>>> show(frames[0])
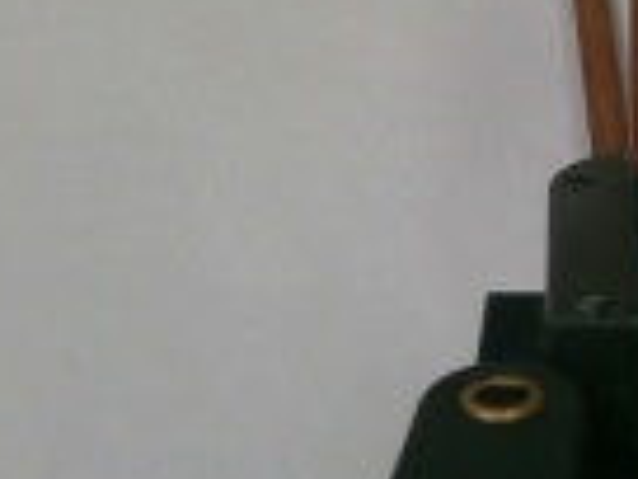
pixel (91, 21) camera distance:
207 millimetres
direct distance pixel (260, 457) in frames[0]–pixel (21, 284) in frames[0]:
53 millimetres
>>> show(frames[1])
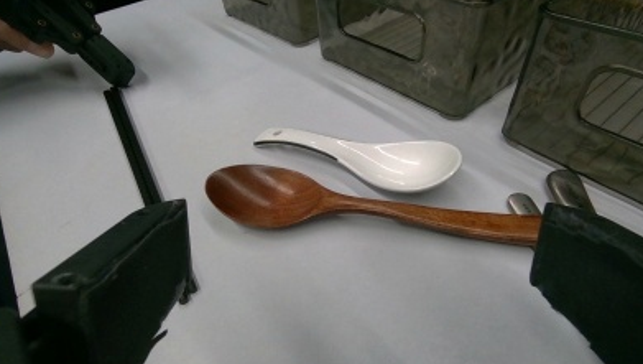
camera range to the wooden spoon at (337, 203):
187 millimetres
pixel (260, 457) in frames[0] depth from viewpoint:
164 millimetres
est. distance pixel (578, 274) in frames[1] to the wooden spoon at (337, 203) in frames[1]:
123 millimetres
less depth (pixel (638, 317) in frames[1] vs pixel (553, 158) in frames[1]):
pixel (638, 317) in frames[1]
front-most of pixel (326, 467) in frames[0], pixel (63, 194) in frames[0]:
pixel (326, 467) in frames[0]
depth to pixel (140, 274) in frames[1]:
64 millimetres
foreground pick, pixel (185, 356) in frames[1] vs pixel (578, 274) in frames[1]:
pixel (578, 274) in frames[1]
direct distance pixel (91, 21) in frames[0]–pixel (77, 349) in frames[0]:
66 millimetres
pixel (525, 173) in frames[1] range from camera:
201 millimetres
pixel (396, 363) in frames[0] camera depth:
165 millimetres
